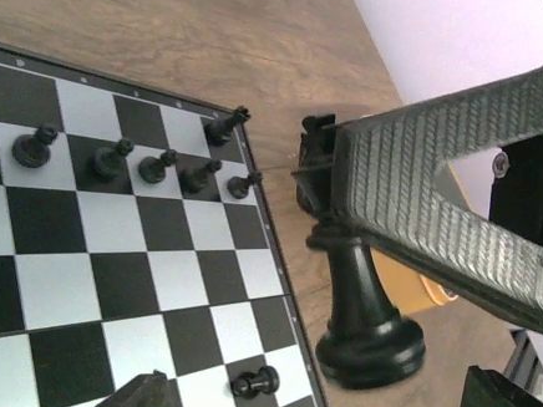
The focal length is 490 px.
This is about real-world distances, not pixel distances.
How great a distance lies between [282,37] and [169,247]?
31.6 cm

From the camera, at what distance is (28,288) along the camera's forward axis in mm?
206

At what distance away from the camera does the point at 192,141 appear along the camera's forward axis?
31.7cm

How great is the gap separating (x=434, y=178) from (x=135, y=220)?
0.208m

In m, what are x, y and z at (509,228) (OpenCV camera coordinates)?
(0.059, 0.006, 0.117)

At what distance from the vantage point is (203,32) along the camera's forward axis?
40.9 centimetres

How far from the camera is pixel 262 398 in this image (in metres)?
0.268

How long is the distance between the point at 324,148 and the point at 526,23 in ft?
2.289

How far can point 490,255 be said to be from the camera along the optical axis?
75 mm

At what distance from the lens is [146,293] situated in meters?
0.245

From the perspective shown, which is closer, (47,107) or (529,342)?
(47,107)

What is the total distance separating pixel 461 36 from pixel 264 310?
579 mm

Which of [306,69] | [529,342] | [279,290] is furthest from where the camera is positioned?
[529,342]

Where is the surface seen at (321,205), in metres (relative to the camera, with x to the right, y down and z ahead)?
(0.009, 0.000, 0.086)

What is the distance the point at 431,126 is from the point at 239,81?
358 millimetres

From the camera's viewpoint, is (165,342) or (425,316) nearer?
(165,342)

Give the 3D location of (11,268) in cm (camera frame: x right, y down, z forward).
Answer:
(-10.5, 2.6, 20.5)

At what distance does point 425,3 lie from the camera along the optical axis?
72.3 centimetres

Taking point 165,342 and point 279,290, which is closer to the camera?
point 165,342

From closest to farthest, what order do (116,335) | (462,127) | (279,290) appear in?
(462,127)
(116,335)
(279,290)

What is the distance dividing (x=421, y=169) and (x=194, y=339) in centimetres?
20.4

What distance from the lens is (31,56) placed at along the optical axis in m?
0.256

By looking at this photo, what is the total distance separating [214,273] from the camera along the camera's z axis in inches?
11.13
